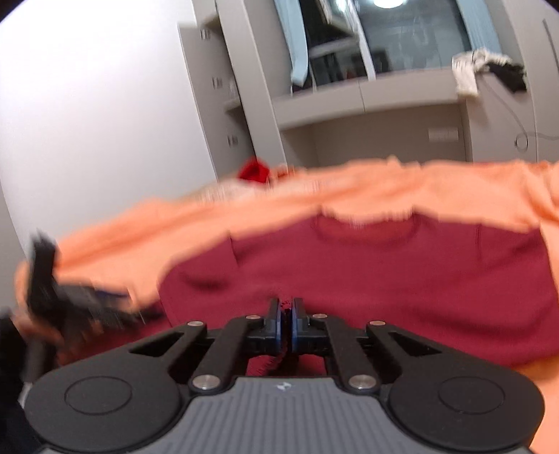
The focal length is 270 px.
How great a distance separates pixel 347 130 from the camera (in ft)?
7.11

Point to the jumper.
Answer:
(371,279)

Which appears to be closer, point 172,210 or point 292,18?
point 172,210

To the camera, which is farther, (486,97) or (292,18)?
(292,18)

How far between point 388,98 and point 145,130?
1662 mm

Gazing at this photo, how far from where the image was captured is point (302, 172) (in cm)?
141.7

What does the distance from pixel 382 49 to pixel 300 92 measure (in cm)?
96.6

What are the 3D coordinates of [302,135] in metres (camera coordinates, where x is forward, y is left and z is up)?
(2.211, -0.195, 0.798)

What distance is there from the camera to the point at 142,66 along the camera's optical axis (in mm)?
1550

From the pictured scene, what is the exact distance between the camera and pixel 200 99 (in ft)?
6.58

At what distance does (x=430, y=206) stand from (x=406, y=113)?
1842mm

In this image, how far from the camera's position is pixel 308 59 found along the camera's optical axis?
75.16 inches

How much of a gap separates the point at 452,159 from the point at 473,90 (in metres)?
0.82

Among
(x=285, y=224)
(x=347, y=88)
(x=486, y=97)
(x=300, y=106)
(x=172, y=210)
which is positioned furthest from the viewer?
(x=300, y=106)

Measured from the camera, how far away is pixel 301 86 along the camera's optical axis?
1.88 metres

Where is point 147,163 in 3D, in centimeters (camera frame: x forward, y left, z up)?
(170.5, 94.1, 46.7)

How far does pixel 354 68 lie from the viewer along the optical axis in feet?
6.88

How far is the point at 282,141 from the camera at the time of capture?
200.5 cm
